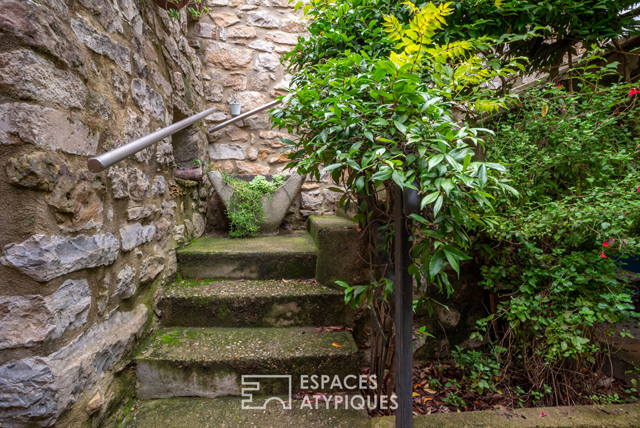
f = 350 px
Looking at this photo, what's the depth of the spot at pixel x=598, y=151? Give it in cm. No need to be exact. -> Approximately 121 cm
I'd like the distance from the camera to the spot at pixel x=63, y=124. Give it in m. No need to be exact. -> Approximately 1.04 m
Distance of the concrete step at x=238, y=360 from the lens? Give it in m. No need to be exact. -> Approximately 1.33 m
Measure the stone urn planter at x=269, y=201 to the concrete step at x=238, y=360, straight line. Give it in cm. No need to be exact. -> Approximately 111 cm
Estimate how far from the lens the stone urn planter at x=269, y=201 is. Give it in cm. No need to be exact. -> Approximately 224 cm
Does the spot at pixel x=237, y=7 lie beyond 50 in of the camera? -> Yep
